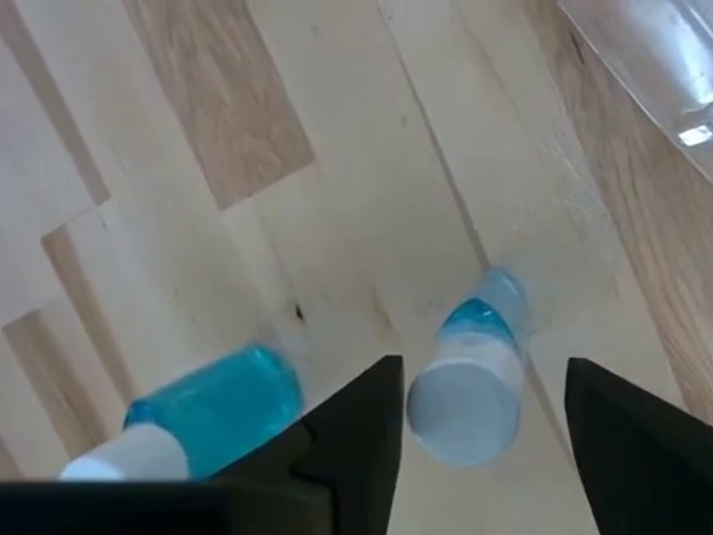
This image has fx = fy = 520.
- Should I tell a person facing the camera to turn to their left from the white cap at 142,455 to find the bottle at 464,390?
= yes
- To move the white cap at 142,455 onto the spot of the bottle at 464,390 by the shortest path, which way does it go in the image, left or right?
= right
